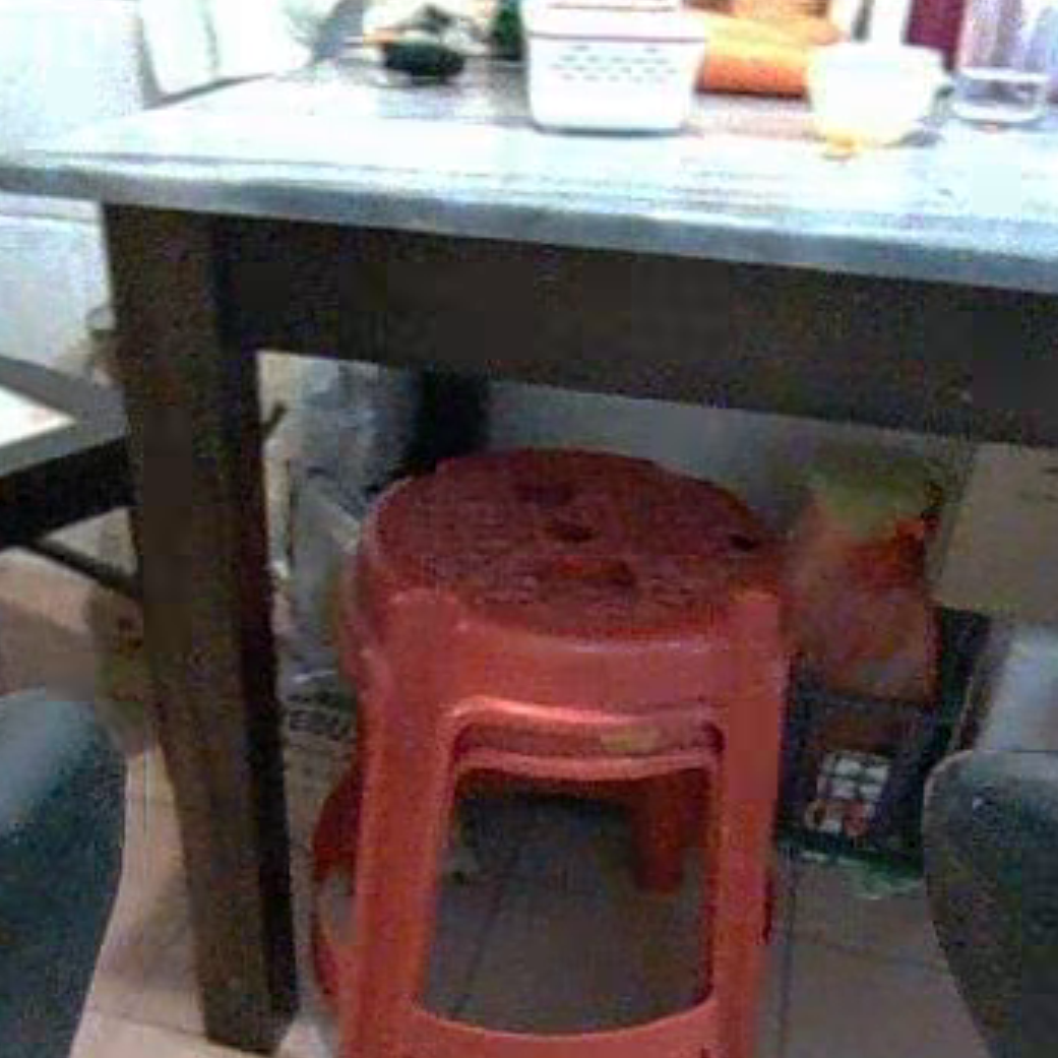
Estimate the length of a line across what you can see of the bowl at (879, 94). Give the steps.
Real size ≈ 7.0 cm
Edge pixels: (809, 94), (937, 94)
Size in the image = 937 - 809 = 128 px
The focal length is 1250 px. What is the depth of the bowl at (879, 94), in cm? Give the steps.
Depth = focal length · real size / size in the image = 1250 · 7.0 / 128 = 68.4 cm
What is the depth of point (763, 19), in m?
0.958
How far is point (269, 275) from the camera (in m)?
0.665
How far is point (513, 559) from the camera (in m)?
0.812
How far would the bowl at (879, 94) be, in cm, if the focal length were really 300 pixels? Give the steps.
Depth = focal length · real size / size in the image = 300 · 7.0 / 128 = 16.4 cm
